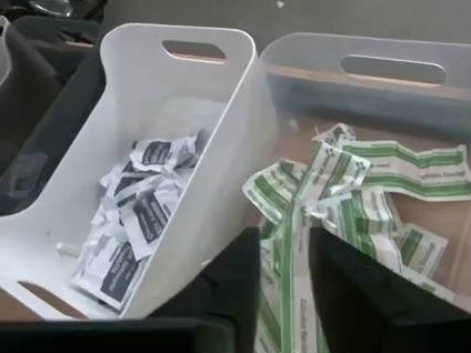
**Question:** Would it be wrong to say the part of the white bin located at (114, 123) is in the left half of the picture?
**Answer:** no

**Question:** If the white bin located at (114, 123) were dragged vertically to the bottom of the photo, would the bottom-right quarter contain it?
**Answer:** no

